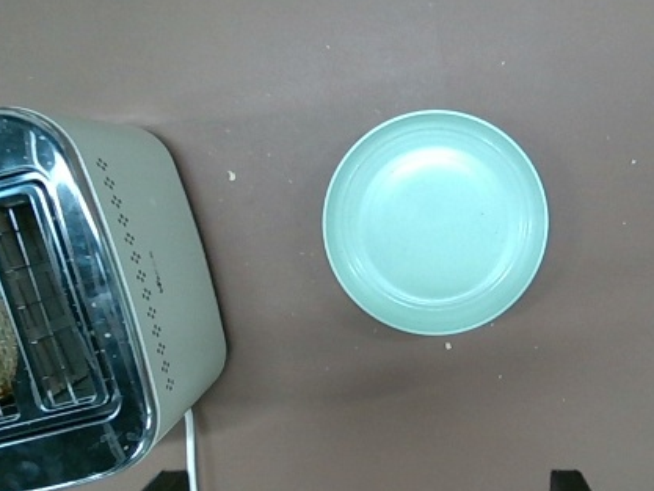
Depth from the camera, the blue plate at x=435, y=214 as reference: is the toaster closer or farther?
Closer.
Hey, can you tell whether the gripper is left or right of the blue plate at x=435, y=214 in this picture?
Left.
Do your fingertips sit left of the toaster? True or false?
False.
